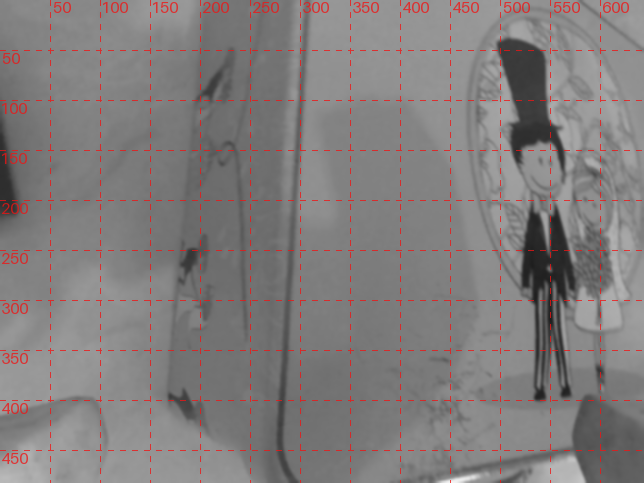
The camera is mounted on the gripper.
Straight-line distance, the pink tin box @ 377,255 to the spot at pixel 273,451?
The distance separating the pink tin box @ 377,255 and the spot at pixel 273,451 is roughly 5.0 centimetres.
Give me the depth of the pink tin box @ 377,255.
The depth of the pink tin box @ 377,255 is 11.6 centimetres.
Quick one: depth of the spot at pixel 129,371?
Judging by eye, the spot at pixel 129,371 is 16.0 centimetres from the camera.
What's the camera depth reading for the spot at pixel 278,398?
Judging by eye, the spot at pixel 278,398 is 9.7 centimetres from the camera.
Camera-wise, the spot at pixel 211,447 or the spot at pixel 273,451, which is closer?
Between the spot at pixel 211,447 and the spot at pixel 273,451, the one that comes first in depth is the spot at pixel 273,451.
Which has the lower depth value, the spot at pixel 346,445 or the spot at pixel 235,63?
From the camera's viewpoint, the closer of the spot at pixel 346,445 and the spot at pixel 235,63 is the spot at pixel 346,445.
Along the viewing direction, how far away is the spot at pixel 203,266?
The distance from the camera to the spot at pixel 203,266 is 14.6 centimetres.
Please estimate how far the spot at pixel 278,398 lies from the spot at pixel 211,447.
The Euclidean distance from the spot at pixel 278,398 to the spot at pixel 211,447 measures 9.2 centimetres.
